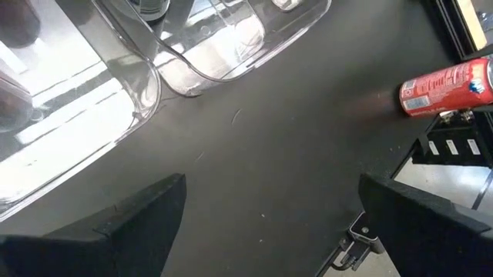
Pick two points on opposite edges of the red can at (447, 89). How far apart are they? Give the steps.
True size ≈ 6.2 cm
Opposite edges: (443, 70), (451, 109)
Size in the image = √((451 − 443)² + (109 − 70)²) = 40 px
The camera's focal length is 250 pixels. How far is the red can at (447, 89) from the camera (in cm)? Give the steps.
Depth = focal length × true size ÷ size in the image = 250 × 6.2 ÷ 40 = 38.8 cm
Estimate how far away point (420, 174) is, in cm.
47.9
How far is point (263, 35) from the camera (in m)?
0.330
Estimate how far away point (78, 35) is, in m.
0.239
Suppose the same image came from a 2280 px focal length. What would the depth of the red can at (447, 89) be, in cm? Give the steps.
Depth = focal length × true size ÷ size in the image = 2280 × 6.2 ÷ 40 = 353.4 cm
